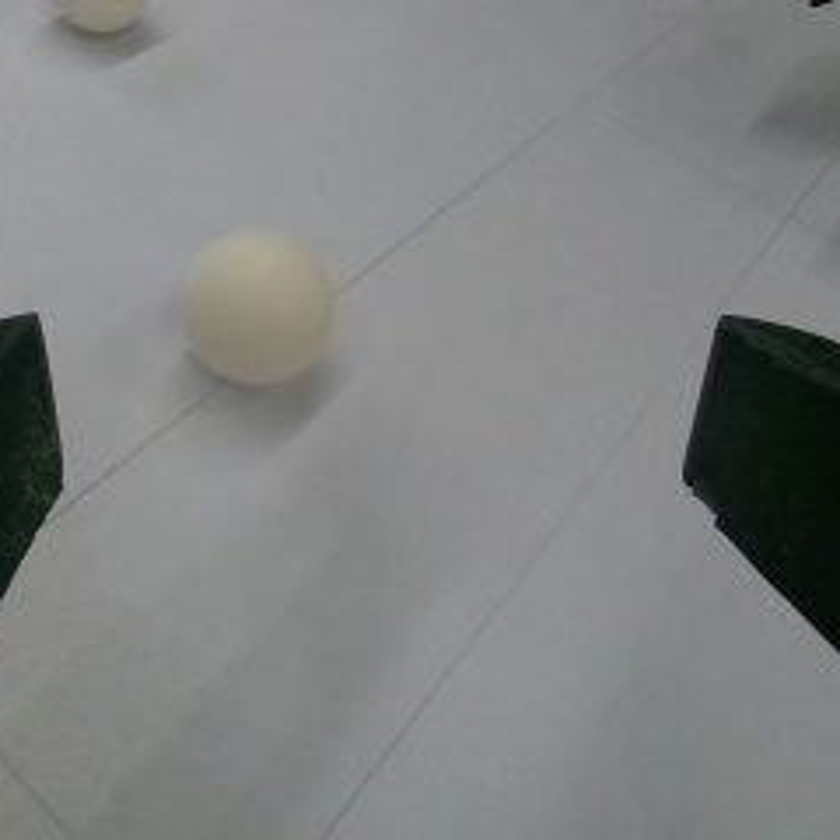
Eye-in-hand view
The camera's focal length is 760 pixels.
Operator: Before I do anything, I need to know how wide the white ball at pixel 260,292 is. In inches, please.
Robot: 1.5
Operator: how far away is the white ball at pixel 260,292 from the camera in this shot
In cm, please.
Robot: 18.1
